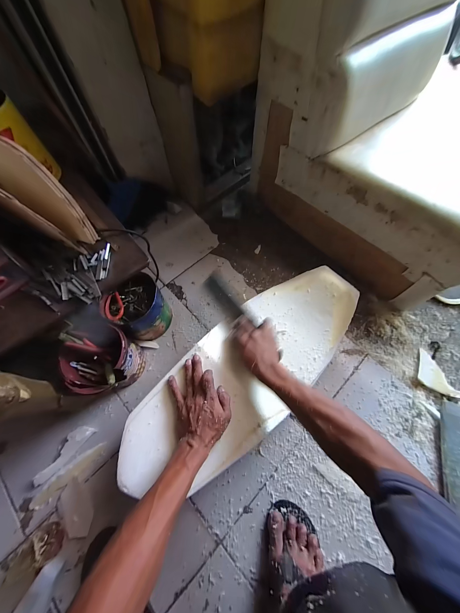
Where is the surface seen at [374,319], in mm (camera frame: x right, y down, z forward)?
(454, 39, 671)

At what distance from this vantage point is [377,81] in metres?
0.52

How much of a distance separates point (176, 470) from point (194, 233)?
0.72m

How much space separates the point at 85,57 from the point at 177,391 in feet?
2.61

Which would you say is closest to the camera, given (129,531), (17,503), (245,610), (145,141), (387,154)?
(129,531)

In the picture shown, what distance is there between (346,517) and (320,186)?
839 mm

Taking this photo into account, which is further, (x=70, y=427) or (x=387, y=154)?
(x=387, y=154)

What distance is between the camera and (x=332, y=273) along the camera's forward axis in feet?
1.89

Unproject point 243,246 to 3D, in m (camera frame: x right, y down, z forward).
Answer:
(0.052, -0.225, 0.795)

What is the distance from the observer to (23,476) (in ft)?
1.64

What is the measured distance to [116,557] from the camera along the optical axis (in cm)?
25.3

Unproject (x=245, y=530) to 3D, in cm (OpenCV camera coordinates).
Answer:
(3.4, 49.0, 46.8)

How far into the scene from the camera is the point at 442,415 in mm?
546

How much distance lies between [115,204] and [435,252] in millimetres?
904

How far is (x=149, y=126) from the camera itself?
0.67 meters

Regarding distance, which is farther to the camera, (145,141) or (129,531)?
(145,141)

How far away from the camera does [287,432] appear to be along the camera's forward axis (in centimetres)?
54.3

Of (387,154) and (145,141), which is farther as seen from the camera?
(387,154)

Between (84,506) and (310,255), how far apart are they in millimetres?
934

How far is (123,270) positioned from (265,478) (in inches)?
22.83

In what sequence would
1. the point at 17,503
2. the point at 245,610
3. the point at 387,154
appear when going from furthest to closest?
the point at 387,154 > the point at 17,503 > the point at 245,610

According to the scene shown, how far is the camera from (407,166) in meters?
0.84

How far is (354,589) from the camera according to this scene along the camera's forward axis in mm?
192
